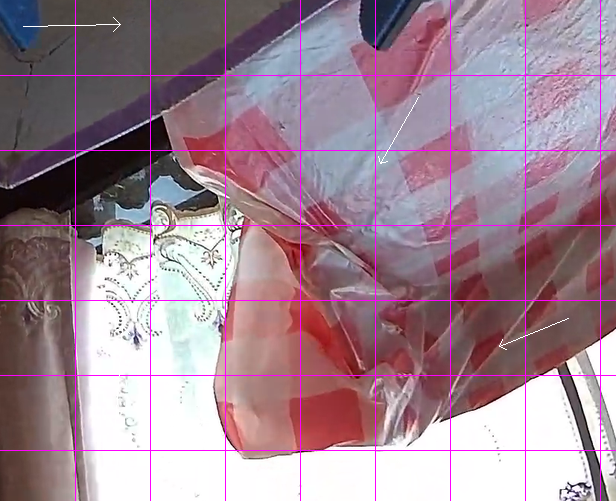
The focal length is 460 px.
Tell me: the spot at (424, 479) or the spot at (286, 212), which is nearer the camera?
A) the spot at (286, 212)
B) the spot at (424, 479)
A)
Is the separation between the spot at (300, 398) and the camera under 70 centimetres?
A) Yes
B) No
A)
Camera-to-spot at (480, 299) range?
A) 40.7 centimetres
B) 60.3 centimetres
B)
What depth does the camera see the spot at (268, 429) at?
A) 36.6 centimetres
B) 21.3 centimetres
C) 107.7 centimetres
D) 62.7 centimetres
A)
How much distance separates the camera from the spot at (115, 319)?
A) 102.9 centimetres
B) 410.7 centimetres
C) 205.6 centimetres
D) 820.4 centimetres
A)
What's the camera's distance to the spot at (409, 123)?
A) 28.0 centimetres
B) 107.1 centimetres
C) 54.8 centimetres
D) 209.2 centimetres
A)
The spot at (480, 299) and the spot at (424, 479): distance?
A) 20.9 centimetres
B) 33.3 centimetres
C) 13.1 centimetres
B)
